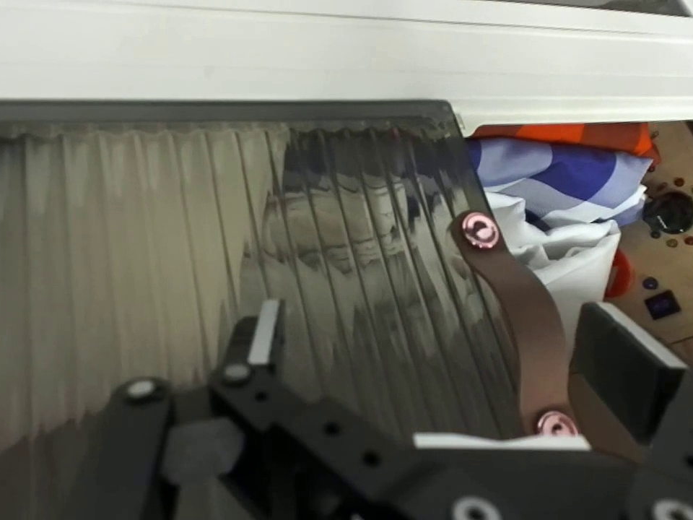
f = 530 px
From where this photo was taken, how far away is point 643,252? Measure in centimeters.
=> 35.8 cm, roughly.
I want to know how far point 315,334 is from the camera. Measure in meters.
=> Somewhere near 0.180 m.
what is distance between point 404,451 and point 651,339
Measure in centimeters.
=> I'd say 8.4 cm.
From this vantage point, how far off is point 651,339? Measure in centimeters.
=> Around 13.6 cm.
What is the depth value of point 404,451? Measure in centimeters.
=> Roughly 8.7 cm.
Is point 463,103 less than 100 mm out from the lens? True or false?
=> False
